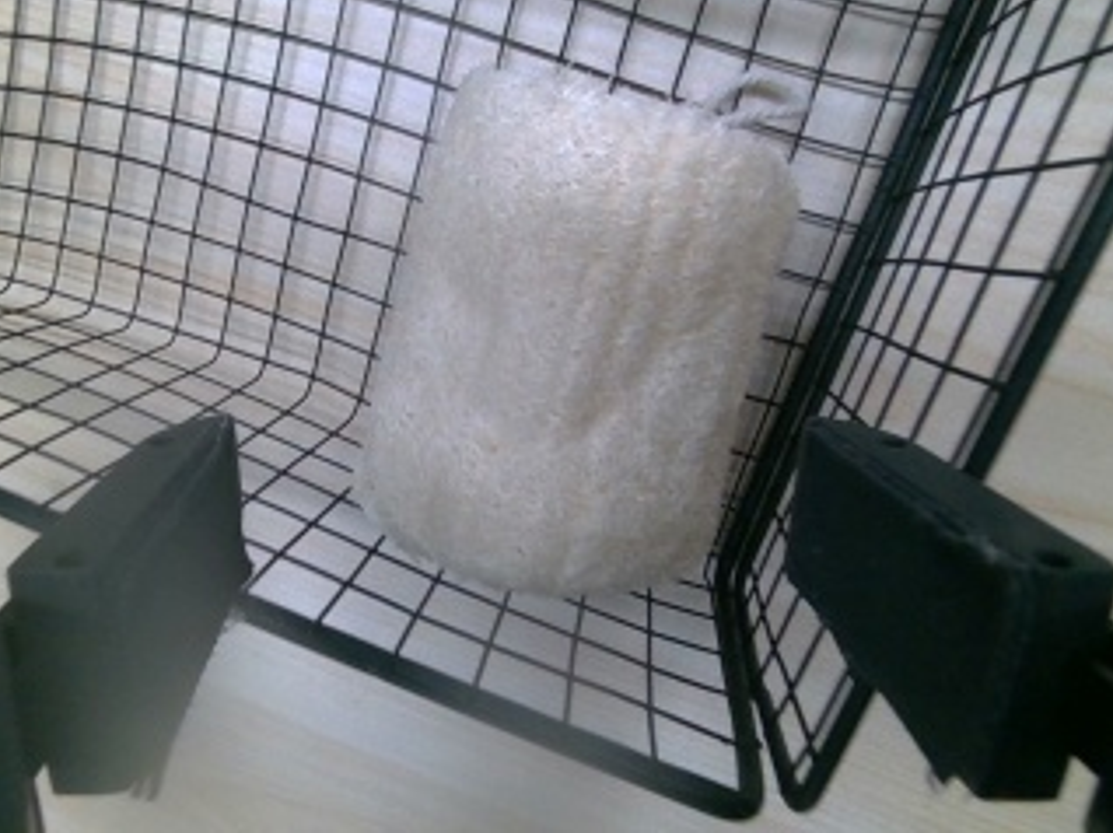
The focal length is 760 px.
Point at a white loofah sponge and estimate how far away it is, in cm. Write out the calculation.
Location: (603, 211)
Edge pixels: (510, 584), (634, 96)
Size in the image = √((634 - 510)² + (584 - 96)²) = 504 px
True size ≈ 7.5 cm
Distance = focal length · true size / size in the image = 760 · 7.5 / 504 = 11.3 cm
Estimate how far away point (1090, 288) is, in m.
0.145
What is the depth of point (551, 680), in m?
0.192
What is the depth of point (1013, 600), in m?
0.061
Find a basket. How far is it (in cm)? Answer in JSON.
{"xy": [57, 194], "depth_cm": 20.3}
